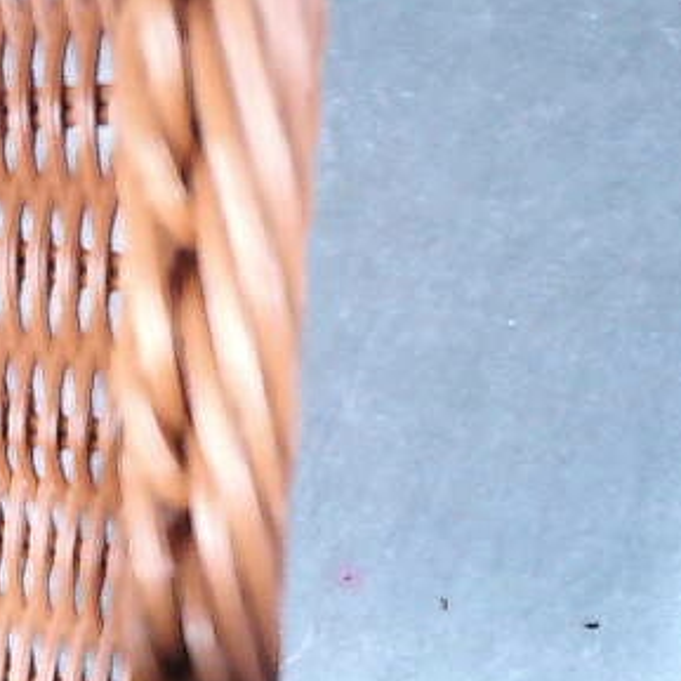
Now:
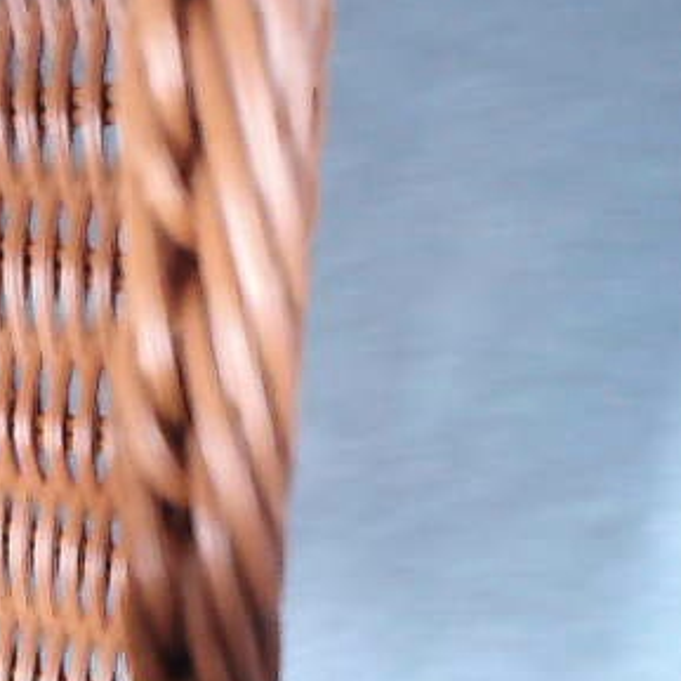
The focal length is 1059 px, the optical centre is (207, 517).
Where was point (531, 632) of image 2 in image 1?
out of view
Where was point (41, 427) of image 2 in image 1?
moved
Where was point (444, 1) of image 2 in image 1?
hidden
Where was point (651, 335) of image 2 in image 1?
hidden
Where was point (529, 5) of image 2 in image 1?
hidden
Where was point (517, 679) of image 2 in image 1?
out of view
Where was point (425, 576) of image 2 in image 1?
out of view
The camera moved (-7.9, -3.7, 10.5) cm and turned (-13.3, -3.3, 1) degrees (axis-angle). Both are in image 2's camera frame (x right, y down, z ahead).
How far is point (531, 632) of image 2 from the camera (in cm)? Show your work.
Match in image 1: out of view, so can't triangulate
Depth by eye: about 31.6 cm
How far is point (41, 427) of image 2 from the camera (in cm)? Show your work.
Match in image 1: it moved, so can't triangulate
Depth by eye: about 16.7 cm
